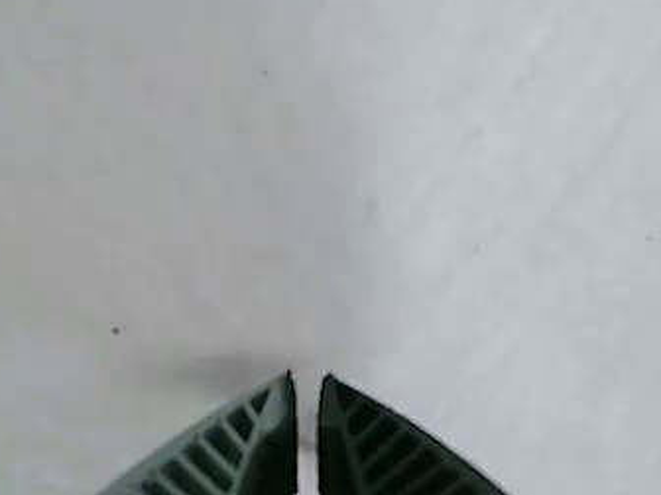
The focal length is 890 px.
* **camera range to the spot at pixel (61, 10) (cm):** 11.9
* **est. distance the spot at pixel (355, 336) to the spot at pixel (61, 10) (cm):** 6.0
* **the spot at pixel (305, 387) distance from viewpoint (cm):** 12.9
